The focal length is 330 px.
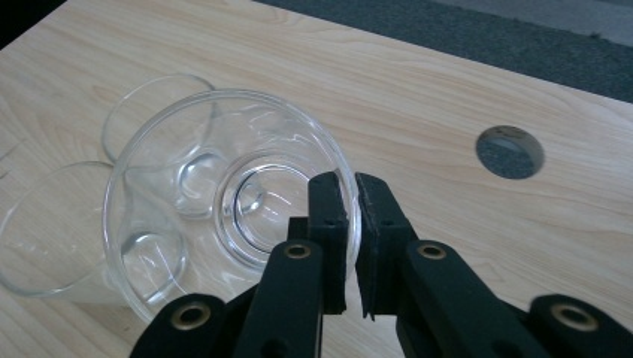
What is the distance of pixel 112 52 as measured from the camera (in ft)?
1.186

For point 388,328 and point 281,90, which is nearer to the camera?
point 388,328

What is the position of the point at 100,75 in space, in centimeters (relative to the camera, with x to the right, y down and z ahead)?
(-23.1, -11.2, 34.6)

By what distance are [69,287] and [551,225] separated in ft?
0.938

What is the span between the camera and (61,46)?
1.236ft

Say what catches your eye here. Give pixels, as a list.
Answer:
- glass (223, 194)

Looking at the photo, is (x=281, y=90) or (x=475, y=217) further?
(x=281, y=90)

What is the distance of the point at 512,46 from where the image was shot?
1.085 meters

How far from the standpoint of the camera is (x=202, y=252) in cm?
16.5

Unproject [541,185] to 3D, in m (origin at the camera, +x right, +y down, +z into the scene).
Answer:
(0.164, 0.005, 0.234)

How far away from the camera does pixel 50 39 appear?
0.385m

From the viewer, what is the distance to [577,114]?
0.259 meters

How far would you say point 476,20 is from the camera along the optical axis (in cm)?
116.2

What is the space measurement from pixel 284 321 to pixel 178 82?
32.7 cm

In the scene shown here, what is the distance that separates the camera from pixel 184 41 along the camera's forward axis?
14.07 inches

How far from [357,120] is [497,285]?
0.529 feet

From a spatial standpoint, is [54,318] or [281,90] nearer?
[54,318]

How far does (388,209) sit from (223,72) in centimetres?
28.9
